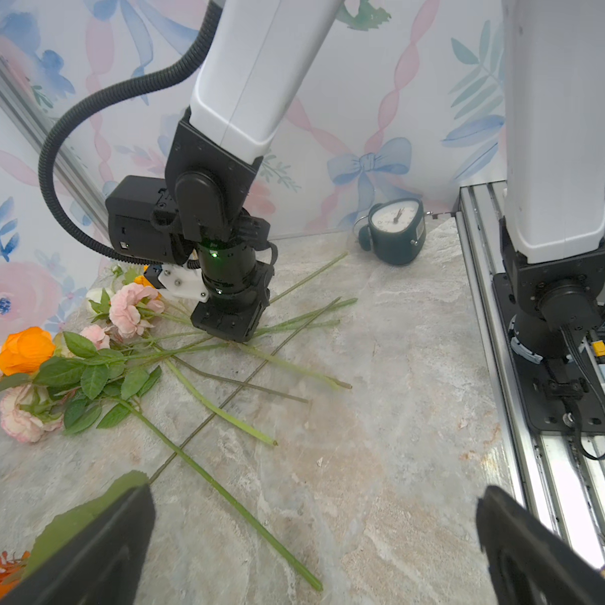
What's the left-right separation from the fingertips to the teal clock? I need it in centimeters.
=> 10.7 centimetres to the right
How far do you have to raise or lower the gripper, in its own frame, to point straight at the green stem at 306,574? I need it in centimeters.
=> 24.1 centimetres down
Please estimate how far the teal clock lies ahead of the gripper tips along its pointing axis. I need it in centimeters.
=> 41.2 centimetres
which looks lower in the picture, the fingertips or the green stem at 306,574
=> the green stem at 306,574
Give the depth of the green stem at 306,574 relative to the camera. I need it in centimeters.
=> 29.7 centimetres
